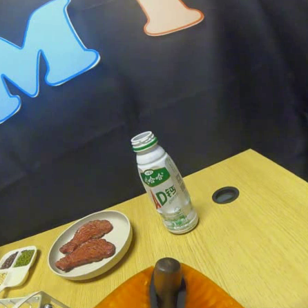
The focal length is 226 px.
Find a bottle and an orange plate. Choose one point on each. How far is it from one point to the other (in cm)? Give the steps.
Bottle: at (164, 183), depth: about 33.1 cm
Orange plate: at (204, 304), depth: about 9.4 cm
Difference in the image plane: about 6.6 cm
Depth difference = 33.1 - 9.4 = 23.7 cm
Distance = sqrt(difference in the image plane^2 + depth difference^2) = sqrt(6.6^2 + 23.7^2) = 24.6 cm
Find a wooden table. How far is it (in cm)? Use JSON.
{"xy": [307, 252], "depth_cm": 23.7}
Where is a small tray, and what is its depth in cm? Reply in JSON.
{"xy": [13, 266], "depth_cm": 42.7}
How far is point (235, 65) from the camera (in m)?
0.51
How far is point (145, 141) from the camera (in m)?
0.31
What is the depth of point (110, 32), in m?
0.43
